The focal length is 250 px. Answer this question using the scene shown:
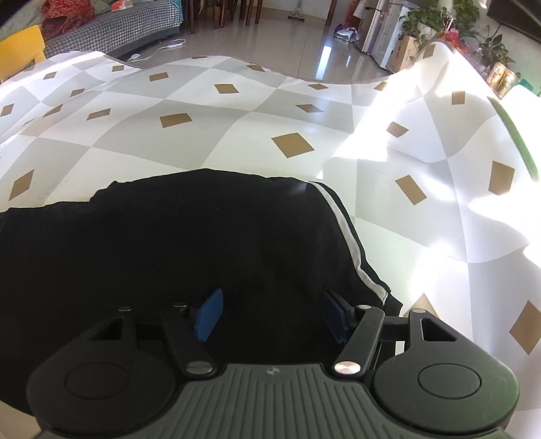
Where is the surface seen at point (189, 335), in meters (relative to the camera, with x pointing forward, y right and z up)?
(0.071, -0.026, -0.031)

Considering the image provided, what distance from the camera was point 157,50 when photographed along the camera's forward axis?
1.273 meters

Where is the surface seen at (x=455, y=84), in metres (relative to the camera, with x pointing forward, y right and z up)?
(0.304, 0.335, 0.274)

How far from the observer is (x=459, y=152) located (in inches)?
12.15

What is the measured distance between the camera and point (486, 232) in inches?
9.59

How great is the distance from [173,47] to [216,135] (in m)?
1.740

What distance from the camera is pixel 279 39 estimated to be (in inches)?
75.66

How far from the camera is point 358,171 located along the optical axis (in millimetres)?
300

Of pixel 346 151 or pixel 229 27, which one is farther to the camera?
pixel 229 27

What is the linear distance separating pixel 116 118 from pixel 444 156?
0.546 m

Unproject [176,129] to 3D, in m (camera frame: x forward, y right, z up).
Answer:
(0.302, -0.128, 0.142)

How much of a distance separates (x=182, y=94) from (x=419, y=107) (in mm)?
480

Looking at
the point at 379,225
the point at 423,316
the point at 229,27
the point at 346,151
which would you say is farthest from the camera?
the point at 229,27

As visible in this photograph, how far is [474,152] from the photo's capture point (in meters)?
0.275

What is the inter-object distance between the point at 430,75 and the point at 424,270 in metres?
0.445

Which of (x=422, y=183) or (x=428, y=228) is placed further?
(x=422, y=183)

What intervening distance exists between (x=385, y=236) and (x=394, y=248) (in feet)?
0.048

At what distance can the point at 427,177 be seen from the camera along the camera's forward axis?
1.097ft

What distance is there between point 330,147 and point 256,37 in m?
2.320

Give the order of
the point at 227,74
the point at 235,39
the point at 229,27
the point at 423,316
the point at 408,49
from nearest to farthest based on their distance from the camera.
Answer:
the point at 423,316
the point at 227,74
the point at 408,49
the point at 235,39
the point at 229,27

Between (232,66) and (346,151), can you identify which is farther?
(232,66)

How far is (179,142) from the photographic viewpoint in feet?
0.940

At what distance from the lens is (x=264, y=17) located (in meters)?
2.656
